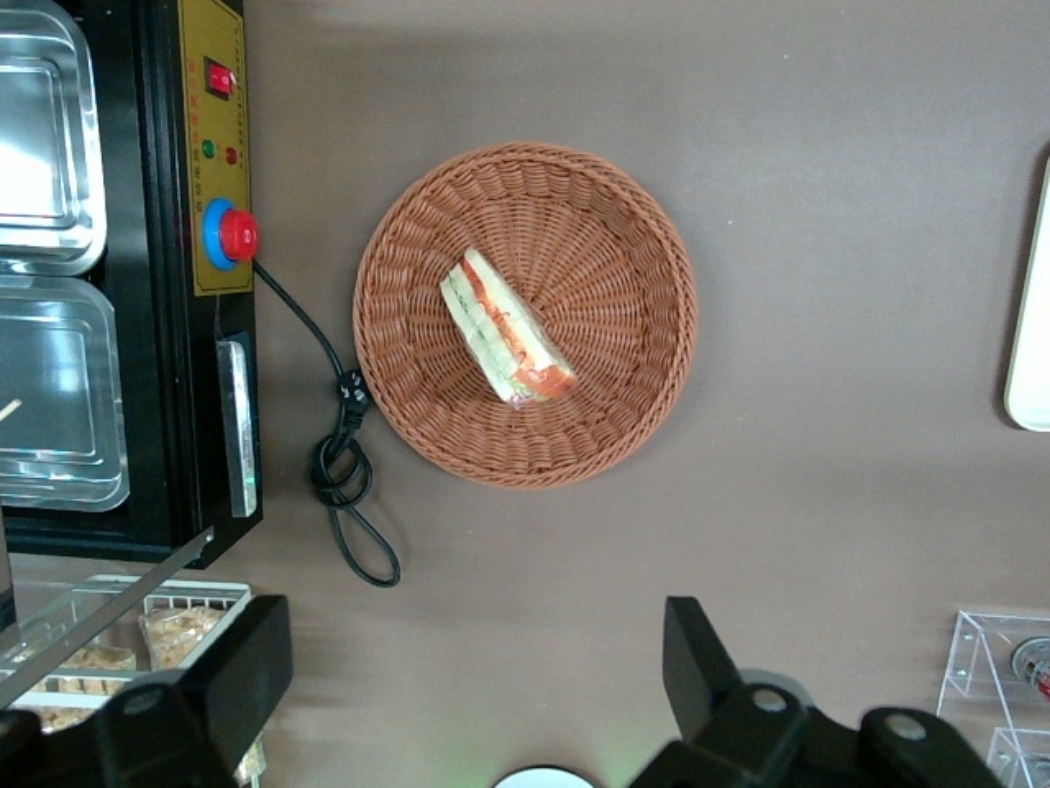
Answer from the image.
How should the sandwich at (x=504, y=327) be displaced, using the camera's left/right, up/down and forward/back directions, so that it sits where the basket at (x=624, y=247) is? (Unit: mm) Positive means right and down and forward.
Answer:
[103, -78, 64]
With fingers that open to 130 millimetres, is the basket at (x=624, y=247) too wide for the gripper to close around it? Reply YES or NO.
Answer:
YES.
